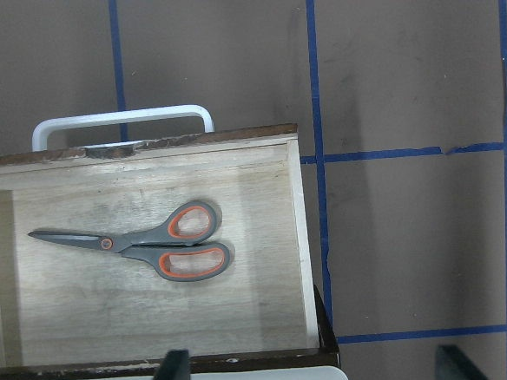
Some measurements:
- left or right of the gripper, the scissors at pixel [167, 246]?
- Left.
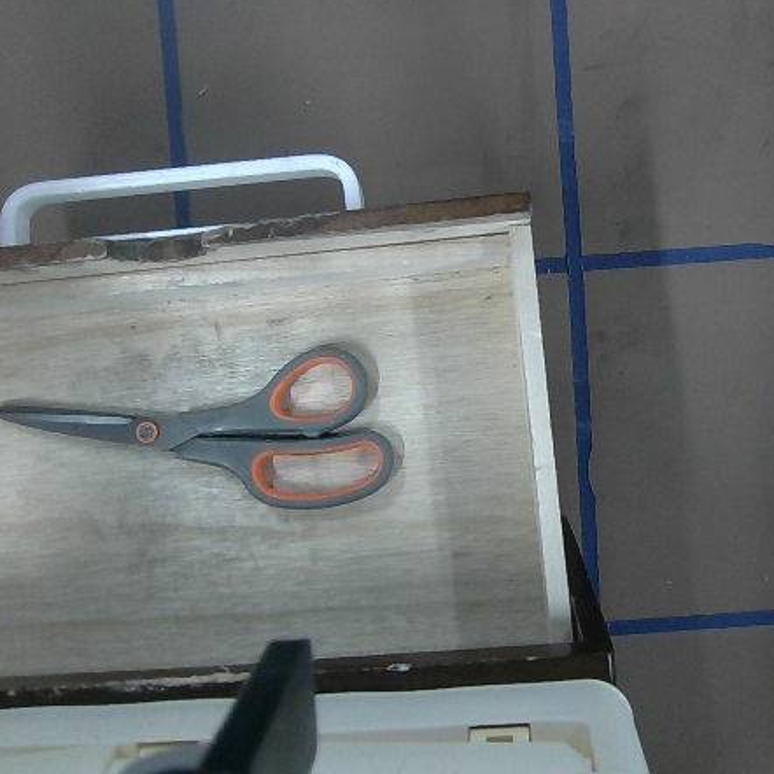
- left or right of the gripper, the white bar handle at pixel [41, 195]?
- Left.
